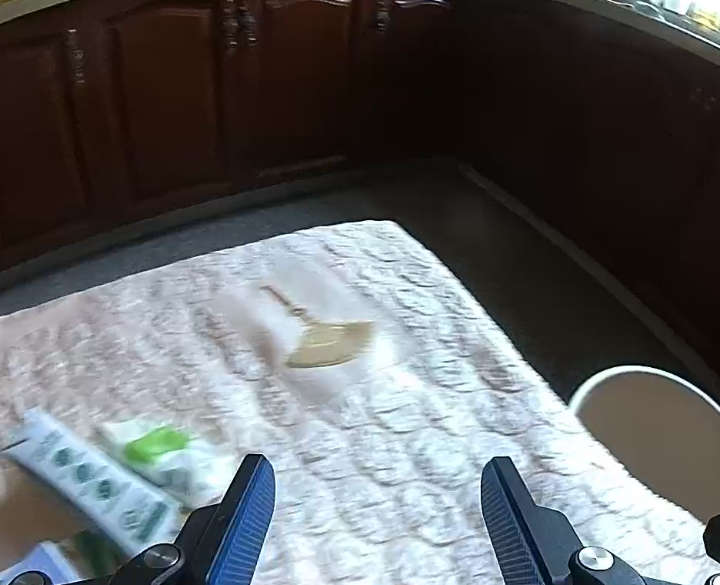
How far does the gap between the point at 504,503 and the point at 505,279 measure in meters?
1.259

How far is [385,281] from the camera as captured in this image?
0.393m

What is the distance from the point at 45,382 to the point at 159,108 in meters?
1.022

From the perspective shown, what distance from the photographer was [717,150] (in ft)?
2.750

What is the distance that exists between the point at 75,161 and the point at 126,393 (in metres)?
1.050

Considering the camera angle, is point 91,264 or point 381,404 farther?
point 91,264

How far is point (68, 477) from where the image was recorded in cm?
19.5

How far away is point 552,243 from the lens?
1.440 meters

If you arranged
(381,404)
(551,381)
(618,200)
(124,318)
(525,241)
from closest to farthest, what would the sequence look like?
(381,404) < (124,318) < (551,381) < (618,200) < (525,241)

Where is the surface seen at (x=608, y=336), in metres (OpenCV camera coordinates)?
(0.661, 0.103, 1.140)

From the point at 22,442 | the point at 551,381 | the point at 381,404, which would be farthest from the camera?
the point at 551,381

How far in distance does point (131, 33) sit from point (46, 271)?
27.63 inches

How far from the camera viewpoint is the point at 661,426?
18.50 inches

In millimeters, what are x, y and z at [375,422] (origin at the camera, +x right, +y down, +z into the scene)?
(9, 82, 291)

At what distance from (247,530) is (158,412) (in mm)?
229

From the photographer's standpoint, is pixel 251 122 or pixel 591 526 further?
pixel 251 122

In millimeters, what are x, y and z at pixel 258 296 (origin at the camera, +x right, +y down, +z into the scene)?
(-81, 2, 375)

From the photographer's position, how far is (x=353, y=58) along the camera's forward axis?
129.2cm

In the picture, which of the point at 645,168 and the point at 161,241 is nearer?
the point at 645,168

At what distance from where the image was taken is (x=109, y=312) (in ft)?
1.164

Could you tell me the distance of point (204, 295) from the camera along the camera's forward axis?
37.3 cm

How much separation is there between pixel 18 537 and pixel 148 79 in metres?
1.132

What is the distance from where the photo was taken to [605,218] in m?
1.220
